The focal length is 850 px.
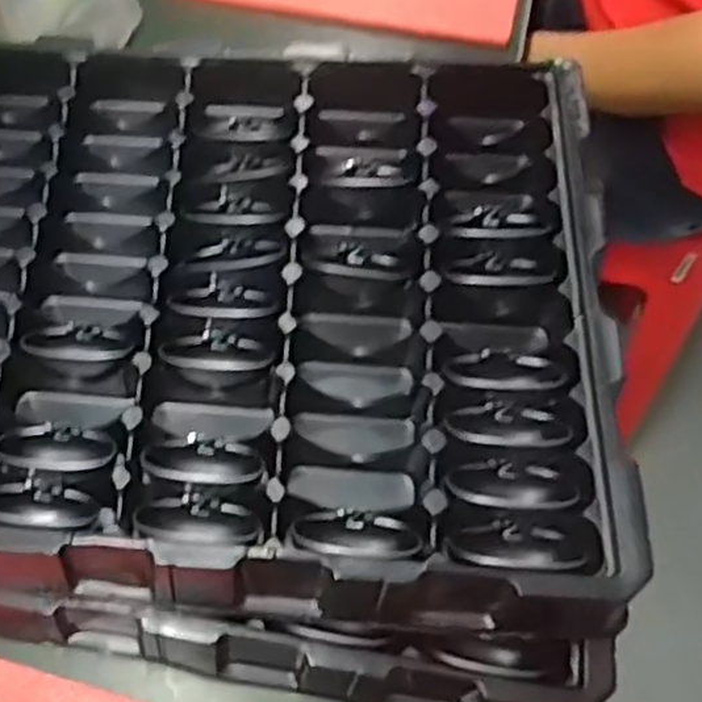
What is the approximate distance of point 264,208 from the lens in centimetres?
49.8

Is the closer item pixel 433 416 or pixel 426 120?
pixel 433 416

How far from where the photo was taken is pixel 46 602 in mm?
371

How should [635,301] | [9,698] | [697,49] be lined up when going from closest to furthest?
[9,698] < [697,49] < [635,301]

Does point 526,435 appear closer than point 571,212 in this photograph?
Yes

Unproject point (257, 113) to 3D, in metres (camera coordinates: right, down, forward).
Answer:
(-0.062, -0.146, 0.539)

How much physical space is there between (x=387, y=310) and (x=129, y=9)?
1.009 ft

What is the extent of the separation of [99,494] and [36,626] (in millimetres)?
77

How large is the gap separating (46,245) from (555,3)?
2.247ft

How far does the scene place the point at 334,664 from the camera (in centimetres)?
37.7

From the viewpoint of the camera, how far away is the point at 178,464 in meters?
0.394

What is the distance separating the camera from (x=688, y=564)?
1.126 meters

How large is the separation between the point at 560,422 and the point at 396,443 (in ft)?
0.263

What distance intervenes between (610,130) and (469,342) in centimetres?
46.7

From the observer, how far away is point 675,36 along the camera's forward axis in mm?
724

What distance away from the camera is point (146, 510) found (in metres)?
0.383

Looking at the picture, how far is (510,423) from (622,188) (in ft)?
1.707

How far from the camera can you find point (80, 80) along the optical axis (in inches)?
20.54

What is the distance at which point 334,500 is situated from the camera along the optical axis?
0.430 m

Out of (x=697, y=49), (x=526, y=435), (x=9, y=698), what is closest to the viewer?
(x=9, y=698)

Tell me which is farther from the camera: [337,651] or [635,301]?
[635,301]

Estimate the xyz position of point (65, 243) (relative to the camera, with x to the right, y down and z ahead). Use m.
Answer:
(-0.170, -0.063, 0.487)

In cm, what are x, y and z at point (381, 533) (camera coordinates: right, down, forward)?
(1.3, 8.6, 39.8)
